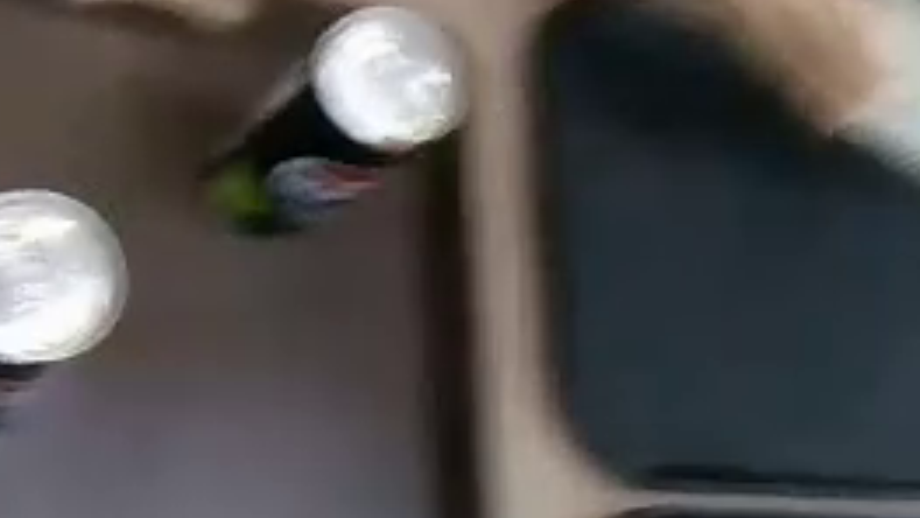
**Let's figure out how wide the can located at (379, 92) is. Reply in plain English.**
Width-wise, the can located at (379, 92) comes in at 4 centimetres.

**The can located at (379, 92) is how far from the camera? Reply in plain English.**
Measured from the camera, the can located at (379, 92) is 42 centimetres away.

